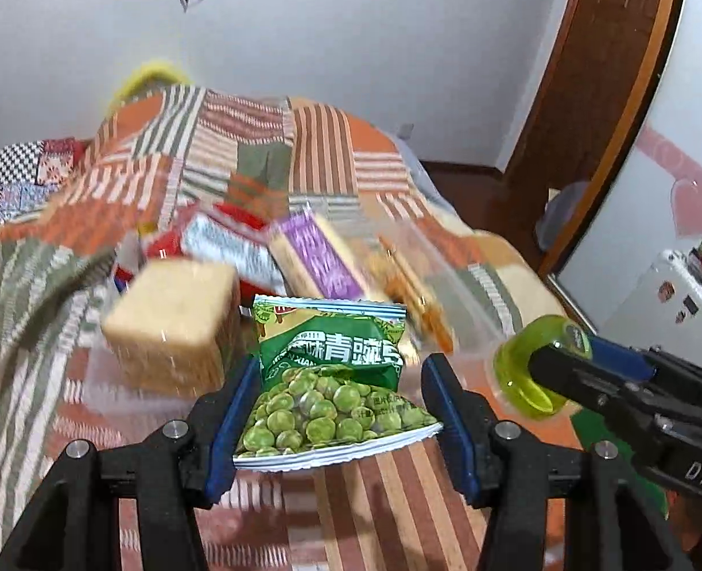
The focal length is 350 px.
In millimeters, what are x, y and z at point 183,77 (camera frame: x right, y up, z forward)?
(-682, 843, 1144)

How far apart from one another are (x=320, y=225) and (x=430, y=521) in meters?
0.21

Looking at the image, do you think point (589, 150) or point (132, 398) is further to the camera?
point (589, 150)

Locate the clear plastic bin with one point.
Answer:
[464, 314]

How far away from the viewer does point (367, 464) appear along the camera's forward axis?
0.22 metres

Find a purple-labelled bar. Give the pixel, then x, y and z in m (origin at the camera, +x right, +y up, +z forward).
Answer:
[320, 257], at (-0.019, 0.017, 0.215)

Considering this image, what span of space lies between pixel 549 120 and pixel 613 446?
2283mm

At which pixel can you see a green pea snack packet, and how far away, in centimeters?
(332, 383), 9.8 centimeters

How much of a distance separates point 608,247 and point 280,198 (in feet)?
3.96

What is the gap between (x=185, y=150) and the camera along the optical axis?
483 millimetres

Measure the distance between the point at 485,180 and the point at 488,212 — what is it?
1.541 feet

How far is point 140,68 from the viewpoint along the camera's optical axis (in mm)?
1038

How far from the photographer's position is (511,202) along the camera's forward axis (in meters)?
2.08

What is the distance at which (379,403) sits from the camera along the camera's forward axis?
0.10 metres

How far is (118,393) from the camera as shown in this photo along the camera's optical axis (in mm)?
146

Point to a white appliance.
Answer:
[687,303]

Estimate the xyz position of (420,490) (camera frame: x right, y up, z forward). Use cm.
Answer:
(4.6, -13.4, 20.1)

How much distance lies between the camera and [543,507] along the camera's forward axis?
5.4 centimetres

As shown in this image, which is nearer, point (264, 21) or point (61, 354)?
point (61, 354)

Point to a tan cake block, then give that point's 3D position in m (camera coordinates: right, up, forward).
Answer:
(171, 325), at (-0.078, -0.018, 0.139)

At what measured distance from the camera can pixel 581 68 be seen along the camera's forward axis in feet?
4.67

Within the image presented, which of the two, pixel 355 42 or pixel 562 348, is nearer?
pixel 562 348

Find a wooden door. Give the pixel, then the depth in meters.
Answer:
(601, 73), 1.308 meters
